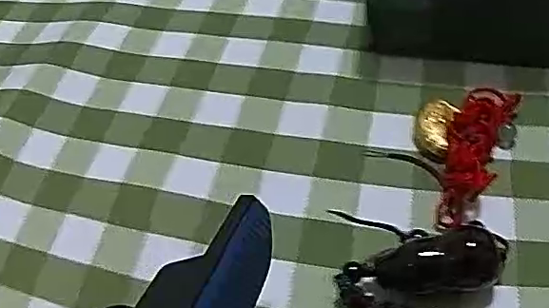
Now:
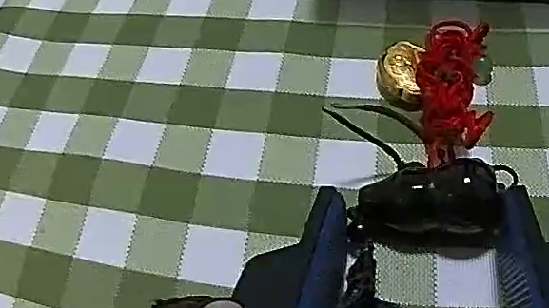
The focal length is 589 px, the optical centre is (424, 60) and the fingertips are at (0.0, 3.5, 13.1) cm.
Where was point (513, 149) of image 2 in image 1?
[533, 201]
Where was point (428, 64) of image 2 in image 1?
[458, 124]
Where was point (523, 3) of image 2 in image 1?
[547, 68]
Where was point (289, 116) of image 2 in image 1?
[334, 162]
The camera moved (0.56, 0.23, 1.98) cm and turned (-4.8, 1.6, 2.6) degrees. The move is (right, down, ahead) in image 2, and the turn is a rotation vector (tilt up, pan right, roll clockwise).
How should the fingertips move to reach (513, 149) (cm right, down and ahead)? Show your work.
Match in image 1: (533, 201)
Lens distortion: small
With the camera's turn undone = (533, 201) rotated by (4.8, -1.6, -2.6) degrees = (520, 145)
Disparity in x = 520 - 513 = 7 px, too small to triangulate
Estimated depth ≈ 14.8 cm
Right of the camera = (x - centre x) * depth / focal length = (513 - 424) * 14.8 / 589 = 2.2 cm
Down from the camera = (y - centre y) * depth / focal length = (149 - 60) * 14.8 / 589 = 2.2 cm
From the fingertips = (right, down, depth) - fingertips = (2.2, 2.2, 14.8) - (0.0, 3.5, 13.1) = (2.2, -1.3, 1.7) cm
If I closed now, would that point be between the fingertips? no
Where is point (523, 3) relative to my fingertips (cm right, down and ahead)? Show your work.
Match in image 1: (547, 68)
Lens distortion: too large to triangulate
Estimated depth ≈ 19.0 cm
Right of the camera = (x - centre x) * depth / focal length = (523 - 424) * 19.0 / 589 = 3.2 cm
Down from the camera = (y - centre y) * depth / focal length = (3 - 60) * 19.0 / 589 = -1.8 cm
From the fingertips = (right, down, depth) - fingertips = (3.2, -1.8, 19.0) - (0.0, 3.5, 13.1) = (3.2, -5.3, 5.9) cm
If I closed now, would that point be between the fingertips? no
